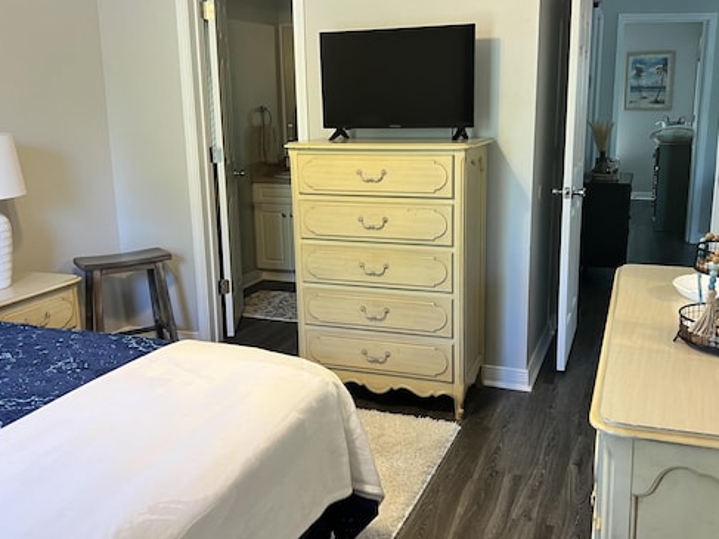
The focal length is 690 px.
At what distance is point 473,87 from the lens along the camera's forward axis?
123 inches

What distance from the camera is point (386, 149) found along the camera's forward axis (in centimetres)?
297

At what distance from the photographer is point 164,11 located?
3.84 metres

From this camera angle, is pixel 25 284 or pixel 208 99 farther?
pixel 208 99

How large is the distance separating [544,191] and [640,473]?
2.60m

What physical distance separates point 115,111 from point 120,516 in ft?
10.7

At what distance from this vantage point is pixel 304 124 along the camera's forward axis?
365 centimetres

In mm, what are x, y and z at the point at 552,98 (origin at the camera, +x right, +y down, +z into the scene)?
(1063, -941, 3713)

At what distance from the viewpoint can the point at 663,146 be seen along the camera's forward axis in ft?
23.0

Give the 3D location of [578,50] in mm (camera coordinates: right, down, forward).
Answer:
(1031, -1031, 3179)

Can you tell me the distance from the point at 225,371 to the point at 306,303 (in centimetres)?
147

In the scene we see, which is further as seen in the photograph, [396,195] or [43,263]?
[43,263]

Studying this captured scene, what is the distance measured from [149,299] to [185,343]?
7.50 ft

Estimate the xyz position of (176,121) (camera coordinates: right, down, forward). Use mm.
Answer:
(-1044, -845, 3973)

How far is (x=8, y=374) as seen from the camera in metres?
2.01

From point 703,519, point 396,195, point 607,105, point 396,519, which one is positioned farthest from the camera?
point 607,105

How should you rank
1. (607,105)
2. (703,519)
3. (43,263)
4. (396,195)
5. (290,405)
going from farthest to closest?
1. (607,105)
2. (43,263)
3. (396,195)
4. (290,405)
5. (703,519)

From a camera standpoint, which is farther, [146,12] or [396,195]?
[146,12]

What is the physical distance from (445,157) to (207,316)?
1.99 metres

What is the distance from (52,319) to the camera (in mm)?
3197

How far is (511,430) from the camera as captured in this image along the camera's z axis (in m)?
3.09

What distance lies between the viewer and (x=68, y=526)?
4.06 feet

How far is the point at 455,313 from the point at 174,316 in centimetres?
197
